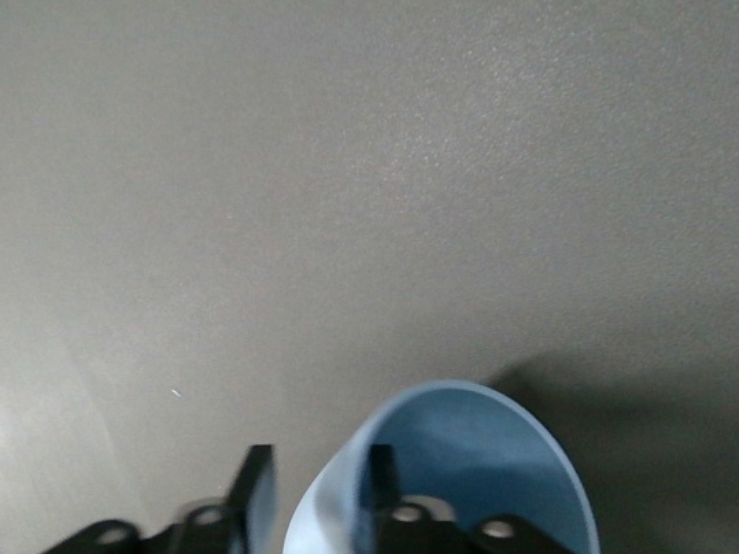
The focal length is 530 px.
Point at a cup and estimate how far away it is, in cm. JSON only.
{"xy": [487, 457], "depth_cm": 17.2}
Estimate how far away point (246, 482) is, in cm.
14.1
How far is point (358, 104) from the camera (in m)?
0.185
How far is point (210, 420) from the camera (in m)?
0.316
